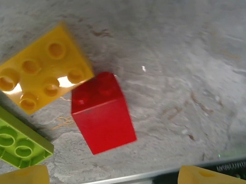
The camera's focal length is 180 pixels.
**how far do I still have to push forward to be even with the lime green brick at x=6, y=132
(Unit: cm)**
3.3 centimeters.

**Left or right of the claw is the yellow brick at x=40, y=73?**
From what I can see, left.

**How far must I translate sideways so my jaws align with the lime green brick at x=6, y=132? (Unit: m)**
Close to 0.074 meters left.

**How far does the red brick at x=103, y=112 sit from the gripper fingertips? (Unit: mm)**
34 millimeters in a straight line.

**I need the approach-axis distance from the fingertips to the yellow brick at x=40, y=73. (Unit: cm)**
About 2.5 centimeters along the axis.

